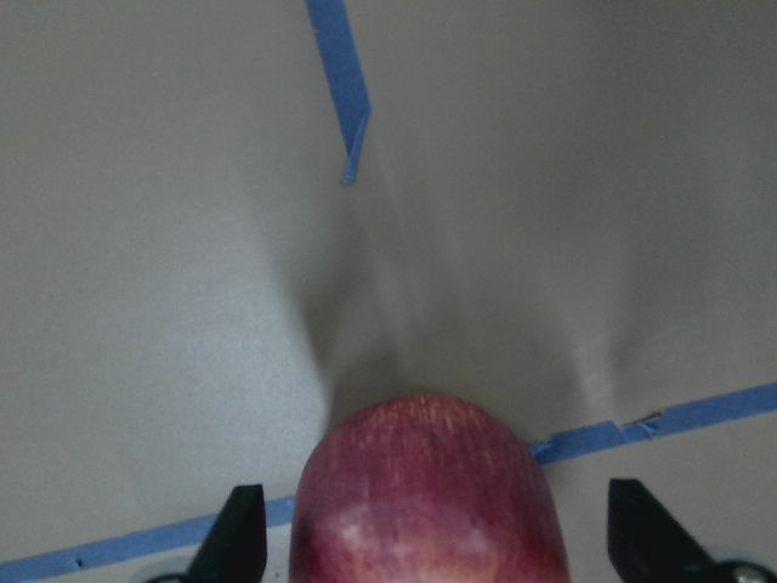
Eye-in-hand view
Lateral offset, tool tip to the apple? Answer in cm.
left: 0.3 centimetres

